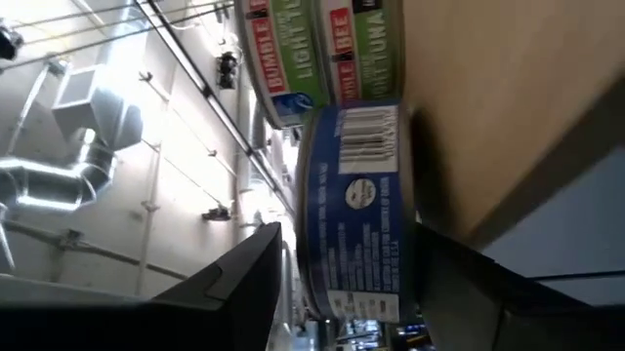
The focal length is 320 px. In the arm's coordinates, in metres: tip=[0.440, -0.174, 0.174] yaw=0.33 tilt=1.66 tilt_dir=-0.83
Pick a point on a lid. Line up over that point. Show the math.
Lid: pixel (304, 243)
Going straight down, the gripper lands at: (440, 218)
Offset right in the picture ≈ -0.008 m
Offset up in the picture ≈ 0.009 m, ignoring height (the point only appears below the landing spot because of the viewpoint)
Picture right, in the arm's axes = (cos(yaw), sin(yaw)) = (cos(0.33), sin(0.33)) = (0.946, 0.324)
Picture up, in the arm's axes = (-sin(yaw), cos(yaw)) = (-0.324, 0.946)
Move = offset right × picture right + offset up × picture up = -0.008 × (0.946, 0.324) + 0.009 × (-0.324, 0.946) = (-0.010, 0.006) m
Goal = tip + move = (0.440, -0.174) + (-0.010, 0.006) = (0.430, -0.168) m
Distance to move = √((-0.010)² + 0.006²) = 0.012 m
Lined up already (within 0.02 m)? 0.012 < 0.02, so yes
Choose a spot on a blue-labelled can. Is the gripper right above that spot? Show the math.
Blue-labelled can: pixel (356, 214)
Going straight down, the gripper lands at: (440, 218)
Offset right in the picture ≈ -0.015 m
Offset up in the picture ≈ 0.006 m
Picture right, in the arm's axes = (cos(yaw), sin(yaw)) = (cos(0.33), sin(0.33)) = (0.946, 0.324)
Picture up, in the arm's axes = (-sin(yaw), cos(yaw)) = (-0.324, 0.946)
Move = offset right × picture right + offset up × picture up = -0.015 × (0.946, 0.324) + 0.006 × (-0.324, 0.946) = (-0.016, 0.001) m
Goal = tip + move = (0.440, -0.174) + (-0.016, 0.001) = (0.424, -0.173) m
Distance to move = √((-0.016)² + 0.001²) = 0.016 m
Lined up (within 0.02 m)? 0.016 < 0.02, so yes
